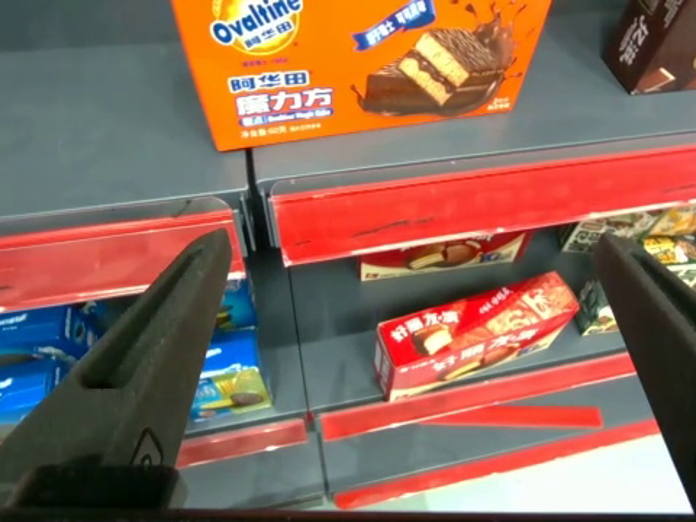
the red waffle box located at x=460, y=338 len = 257mm
the red waffle box located at x=460, y=338 z-depth = 535mm
